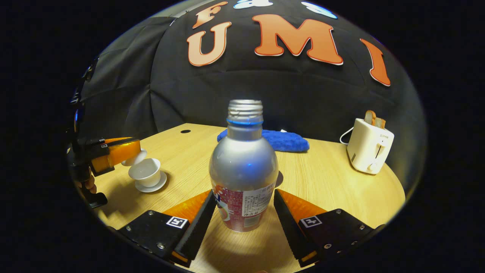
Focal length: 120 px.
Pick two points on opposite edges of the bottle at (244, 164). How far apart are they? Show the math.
Actual size: about 5.2 cm
Edge pixels: (209, 172), (276, 157)
Apparent size = sqrt((276 - 209)^2 + (172 - 157)^2) = 69 px
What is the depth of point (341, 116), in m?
0.34
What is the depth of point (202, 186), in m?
0.22
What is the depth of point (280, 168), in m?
0.28
